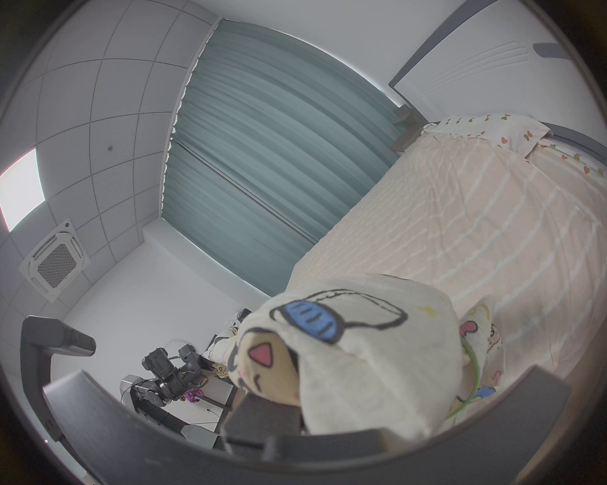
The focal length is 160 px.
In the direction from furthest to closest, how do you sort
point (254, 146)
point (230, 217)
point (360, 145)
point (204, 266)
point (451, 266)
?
point (204, 266), point (230, 217), point (254, 146), point (360, 145), point (451, 266)

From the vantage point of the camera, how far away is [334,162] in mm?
1553

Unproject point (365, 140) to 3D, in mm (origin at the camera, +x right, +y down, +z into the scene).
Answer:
(611, -985, 1373)

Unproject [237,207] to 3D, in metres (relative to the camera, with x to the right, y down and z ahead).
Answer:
(-0.885, -0.475, 2.088)

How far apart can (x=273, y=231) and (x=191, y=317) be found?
2.021 meters

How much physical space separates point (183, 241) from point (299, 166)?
98.30 inches

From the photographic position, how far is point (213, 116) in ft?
4.817

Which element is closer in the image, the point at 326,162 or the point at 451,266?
the point at 451,266

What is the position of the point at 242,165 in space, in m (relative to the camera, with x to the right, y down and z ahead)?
(-0.715, -0.907, 1.755)

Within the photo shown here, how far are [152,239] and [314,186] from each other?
9.525 feet

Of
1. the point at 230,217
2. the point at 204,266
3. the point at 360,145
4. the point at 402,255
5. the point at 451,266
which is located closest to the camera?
the point at 451,266

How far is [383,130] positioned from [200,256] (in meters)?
3.244

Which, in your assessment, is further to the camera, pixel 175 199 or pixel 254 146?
pixel 175 199

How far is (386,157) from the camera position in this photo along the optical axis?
141.2cm

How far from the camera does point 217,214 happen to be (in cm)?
222.9

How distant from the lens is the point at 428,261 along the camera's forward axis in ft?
1.427

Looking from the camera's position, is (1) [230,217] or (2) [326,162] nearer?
(2) [326,162]

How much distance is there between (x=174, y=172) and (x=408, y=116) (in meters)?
2.997

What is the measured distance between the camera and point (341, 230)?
4.376 ft

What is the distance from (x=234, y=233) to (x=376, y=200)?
78.75 inches

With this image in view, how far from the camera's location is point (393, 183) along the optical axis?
0.975m

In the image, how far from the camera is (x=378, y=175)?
59.86 inches

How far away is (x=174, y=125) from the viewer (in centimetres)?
155.9
